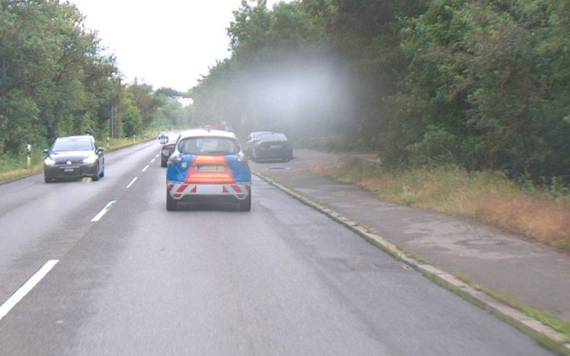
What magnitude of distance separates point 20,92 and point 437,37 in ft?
131

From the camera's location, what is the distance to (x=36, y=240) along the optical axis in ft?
51.3

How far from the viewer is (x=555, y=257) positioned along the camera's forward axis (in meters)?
13.1

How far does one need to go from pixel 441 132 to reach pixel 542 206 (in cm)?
926

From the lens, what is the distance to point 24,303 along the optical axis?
386 inches

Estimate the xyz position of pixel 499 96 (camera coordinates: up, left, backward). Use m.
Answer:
(1.50, -4.11, -21.47)

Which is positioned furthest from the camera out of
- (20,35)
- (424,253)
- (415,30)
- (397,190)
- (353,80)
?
(20,35)

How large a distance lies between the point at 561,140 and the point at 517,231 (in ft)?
19.0

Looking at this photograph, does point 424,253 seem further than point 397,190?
No

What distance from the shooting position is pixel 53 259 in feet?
43.0

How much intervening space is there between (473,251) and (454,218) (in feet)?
14.1

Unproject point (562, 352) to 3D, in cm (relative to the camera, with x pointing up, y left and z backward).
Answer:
(-119, -199, -814)

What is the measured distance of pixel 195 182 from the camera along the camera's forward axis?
2086cm

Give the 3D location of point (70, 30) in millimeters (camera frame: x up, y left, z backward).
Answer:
(8067, 12311, -62400)

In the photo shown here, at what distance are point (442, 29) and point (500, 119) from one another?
5785mm

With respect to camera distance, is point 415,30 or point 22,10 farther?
point 22,10

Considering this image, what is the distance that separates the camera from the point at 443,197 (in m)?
21.4

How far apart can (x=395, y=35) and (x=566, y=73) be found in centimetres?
805

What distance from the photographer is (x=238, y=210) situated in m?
21.8

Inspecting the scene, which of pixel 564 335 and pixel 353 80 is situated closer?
pixel 564 335

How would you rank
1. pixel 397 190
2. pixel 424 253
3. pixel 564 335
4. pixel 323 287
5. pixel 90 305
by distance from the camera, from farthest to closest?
1. pixel 397 190
2. pixel 424 253
3. pixel 323 287
4. pixel 90 305
5. pixel 564 335

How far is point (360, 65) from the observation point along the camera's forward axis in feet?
94.5

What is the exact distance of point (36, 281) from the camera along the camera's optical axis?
11251 millimetres
